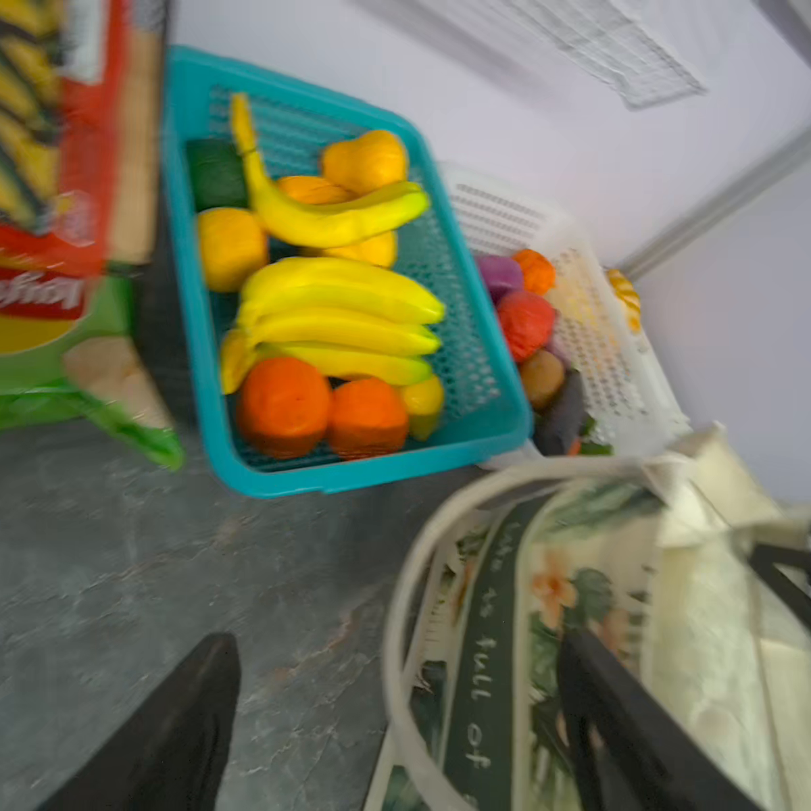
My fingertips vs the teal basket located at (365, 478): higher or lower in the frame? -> lower
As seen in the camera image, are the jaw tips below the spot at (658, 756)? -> no
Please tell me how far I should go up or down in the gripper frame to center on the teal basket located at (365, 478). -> down 3.4 in
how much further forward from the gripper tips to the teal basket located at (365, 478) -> roughly 7.1 in
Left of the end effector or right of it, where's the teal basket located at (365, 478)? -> left
